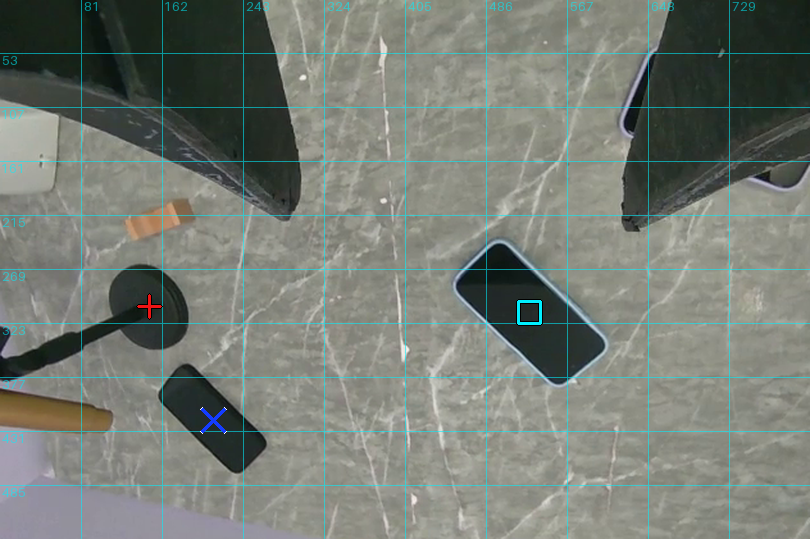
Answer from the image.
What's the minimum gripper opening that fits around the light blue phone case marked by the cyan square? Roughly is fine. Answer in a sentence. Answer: That'd be about 7 centimeters.
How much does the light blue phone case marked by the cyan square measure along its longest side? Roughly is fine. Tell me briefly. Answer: 15 centimeters.
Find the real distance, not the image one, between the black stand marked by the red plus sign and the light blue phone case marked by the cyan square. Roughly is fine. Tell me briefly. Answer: Roughly 46 centimeters.
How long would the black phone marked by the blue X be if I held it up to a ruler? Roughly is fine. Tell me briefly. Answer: 15 centimeters.
